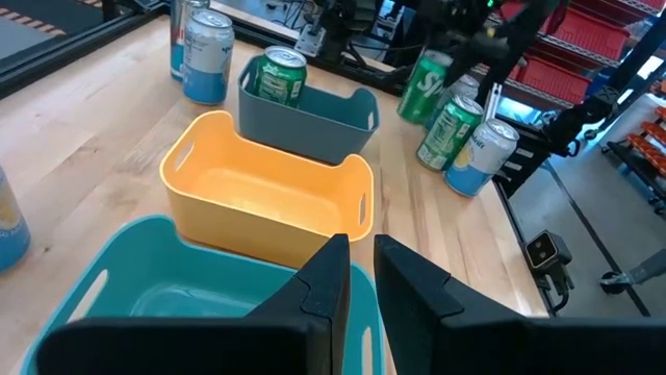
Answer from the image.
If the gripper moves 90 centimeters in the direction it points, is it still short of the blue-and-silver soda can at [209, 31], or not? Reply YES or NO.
NO
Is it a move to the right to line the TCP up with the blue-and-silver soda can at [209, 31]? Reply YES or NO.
NO
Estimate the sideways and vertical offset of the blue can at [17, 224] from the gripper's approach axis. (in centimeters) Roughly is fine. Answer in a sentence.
Move 26 centimeters to the left and 6 centimeters down.
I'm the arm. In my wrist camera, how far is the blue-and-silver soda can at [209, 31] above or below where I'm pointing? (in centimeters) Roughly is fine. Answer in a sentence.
You need 10 centimeters up.
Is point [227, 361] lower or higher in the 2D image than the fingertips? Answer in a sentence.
Point [227, 361] is lower in the 2D image.
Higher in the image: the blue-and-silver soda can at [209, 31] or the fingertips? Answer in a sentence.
The blue-and-silver soda can at [209, 31] is higher in the image.
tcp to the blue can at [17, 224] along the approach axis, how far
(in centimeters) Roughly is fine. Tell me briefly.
Approximately 14 centimeters.
